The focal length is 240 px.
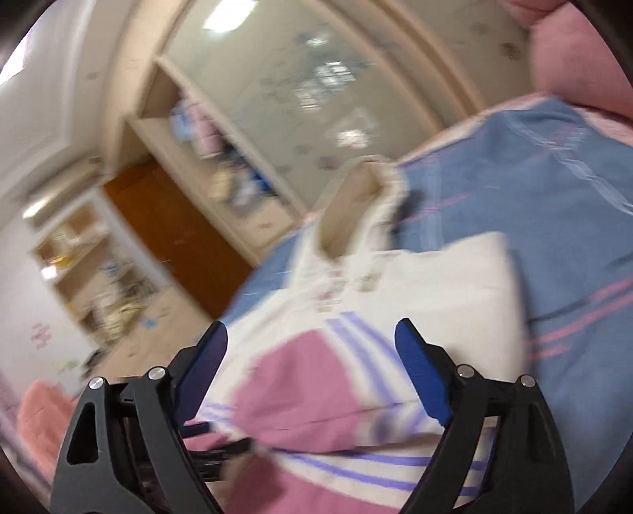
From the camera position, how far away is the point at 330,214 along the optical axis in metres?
0.46

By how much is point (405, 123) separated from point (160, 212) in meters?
2.13

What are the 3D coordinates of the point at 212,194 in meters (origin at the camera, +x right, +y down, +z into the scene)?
(-0.620, -0.397, 1.396)

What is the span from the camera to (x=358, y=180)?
1.561ft

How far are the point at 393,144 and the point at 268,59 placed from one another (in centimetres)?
62.9

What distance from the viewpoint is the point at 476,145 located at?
483 millimetres

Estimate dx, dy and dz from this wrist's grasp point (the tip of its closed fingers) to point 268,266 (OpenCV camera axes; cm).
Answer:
(-18.2, -0.4, 86.4)

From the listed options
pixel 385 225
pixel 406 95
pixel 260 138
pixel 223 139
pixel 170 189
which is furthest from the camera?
pixel 170 189

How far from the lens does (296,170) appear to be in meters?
1.06

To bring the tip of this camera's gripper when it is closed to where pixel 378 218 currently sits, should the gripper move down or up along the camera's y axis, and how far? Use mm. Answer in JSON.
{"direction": "up", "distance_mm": 116}

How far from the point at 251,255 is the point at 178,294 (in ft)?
2.20

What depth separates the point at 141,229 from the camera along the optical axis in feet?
5.82

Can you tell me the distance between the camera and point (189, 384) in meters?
0.07

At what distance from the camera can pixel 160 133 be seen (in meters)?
1.25

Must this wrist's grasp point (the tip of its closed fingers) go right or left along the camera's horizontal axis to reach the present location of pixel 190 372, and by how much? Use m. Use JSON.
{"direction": "left", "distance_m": 0.045}

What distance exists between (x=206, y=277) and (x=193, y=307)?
427 millimetres

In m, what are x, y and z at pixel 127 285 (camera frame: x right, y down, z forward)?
(-1.633, 0.237, 1.694)

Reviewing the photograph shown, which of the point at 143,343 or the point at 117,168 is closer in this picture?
the point at 143,343

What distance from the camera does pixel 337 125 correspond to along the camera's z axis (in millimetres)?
863

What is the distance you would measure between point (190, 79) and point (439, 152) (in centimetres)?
123.1

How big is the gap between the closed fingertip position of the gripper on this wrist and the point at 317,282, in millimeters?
300

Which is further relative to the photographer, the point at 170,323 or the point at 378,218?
the point at 170,323

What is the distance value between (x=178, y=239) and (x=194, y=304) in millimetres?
650

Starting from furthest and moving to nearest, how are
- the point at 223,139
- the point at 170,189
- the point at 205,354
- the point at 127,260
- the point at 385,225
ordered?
1. the point at 170,189
2. the point at 127,260
3. the point at 223,139
4. the point at 385,225
5. the point at 205,354

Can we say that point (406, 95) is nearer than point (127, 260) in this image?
Yes

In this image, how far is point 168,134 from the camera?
4.226 feet

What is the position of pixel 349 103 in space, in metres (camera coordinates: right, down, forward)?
(0.141, -0.588, 0.786)
